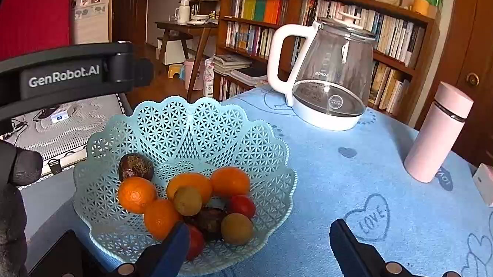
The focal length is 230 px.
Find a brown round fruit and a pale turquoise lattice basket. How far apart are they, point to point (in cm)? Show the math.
Brown round fruit: at (236, 226), depth ≈ 17.0 cm
Pale turquoise lattice basket: at (203, 135), depth ≈ 27.8 cm
Offset across the image ≈ 9.9 cm
Depth offset = 27.8 - 17.0 = 10.8 cm
Total distance = √(offset across the image² + depth offset²) = √(9.9² + 10.8²) = 14.7 cm
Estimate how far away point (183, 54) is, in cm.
268.7
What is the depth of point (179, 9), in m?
1.76
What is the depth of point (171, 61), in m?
2.66
